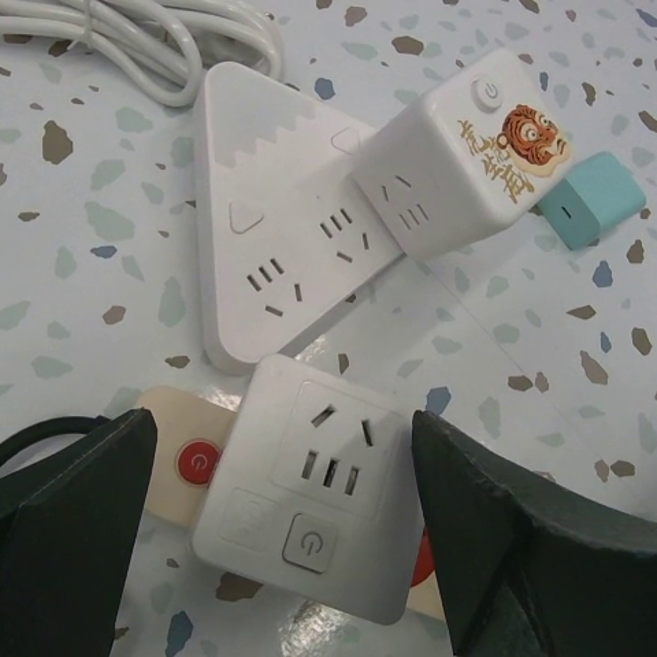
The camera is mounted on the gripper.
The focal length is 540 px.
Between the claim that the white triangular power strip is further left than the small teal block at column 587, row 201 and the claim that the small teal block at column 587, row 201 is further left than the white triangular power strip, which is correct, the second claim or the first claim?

the first claim

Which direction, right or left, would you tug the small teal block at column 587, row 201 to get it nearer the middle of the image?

left

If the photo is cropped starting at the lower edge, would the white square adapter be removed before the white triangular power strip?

yes

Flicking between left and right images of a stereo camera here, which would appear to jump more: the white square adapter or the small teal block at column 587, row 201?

the white square adapter

